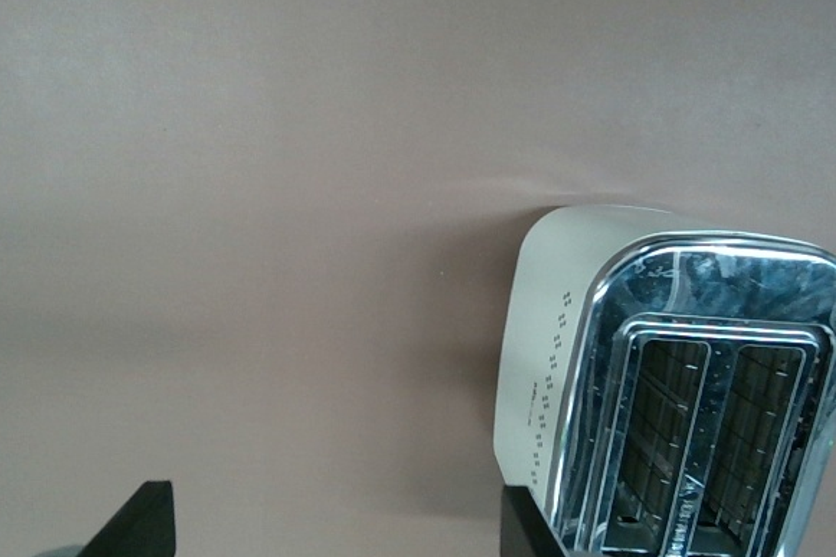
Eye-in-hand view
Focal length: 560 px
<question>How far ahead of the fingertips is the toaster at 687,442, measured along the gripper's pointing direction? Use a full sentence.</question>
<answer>The approach-axis offset between the TCP and the toaster at 687,442 is 14.5 cm.</answer>
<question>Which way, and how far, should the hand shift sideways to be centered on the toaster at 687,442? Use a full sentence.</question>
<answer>The lateral offset of the toaster at 687,442 from the gripper fingertips is 18.7 cm to the right.</answer>
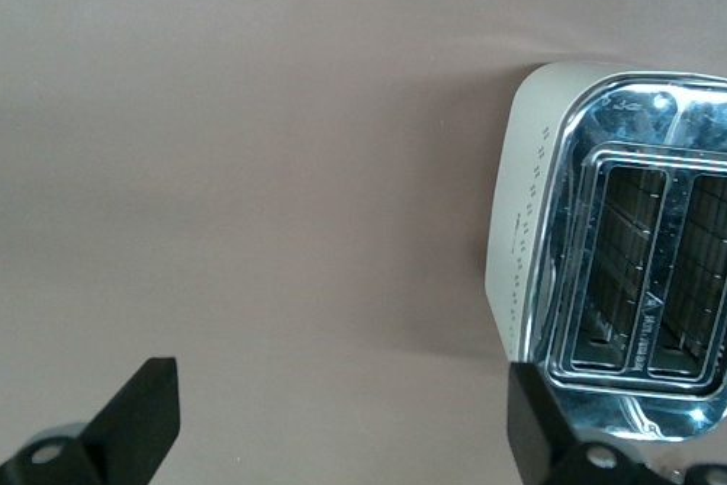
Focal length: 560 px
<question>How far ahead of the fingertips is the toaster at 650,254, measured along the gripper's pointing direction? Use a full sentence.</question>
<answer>The approach-axis offset between the TCP and the toaster at 650,254 is 18.8 cm.</answer>
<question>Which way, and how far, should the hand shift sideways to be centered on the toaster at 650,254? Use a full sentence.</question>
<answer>The lateral offset of the toaster at 650,254 from the gripper fingertips is 18.1 cm to the right.</answer>
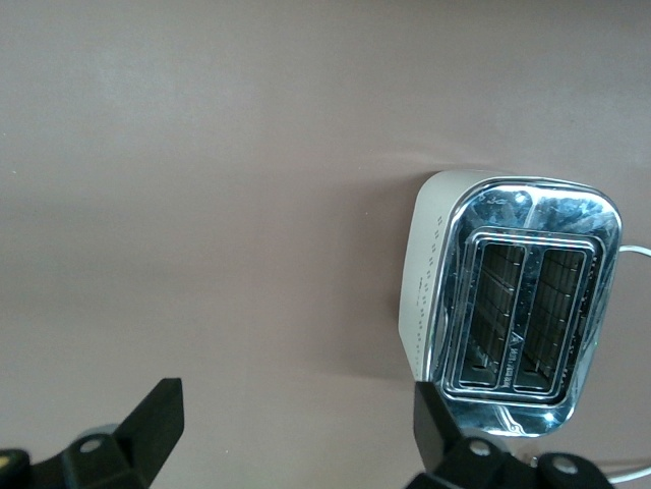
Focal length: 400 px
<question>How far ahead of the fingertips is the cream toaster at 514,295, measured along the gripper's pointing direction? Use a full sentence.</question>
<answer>The approach-axis offset between the TCP and the cream toaster at 514,295 is 18.9 cm.</answer>
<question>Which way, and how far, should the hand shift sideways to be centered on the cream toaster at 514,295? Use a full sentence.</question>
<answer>The lateral offset of the cream toaster at 514,295 from the gripper fingertips is 18.0 cm to the right.</answer>
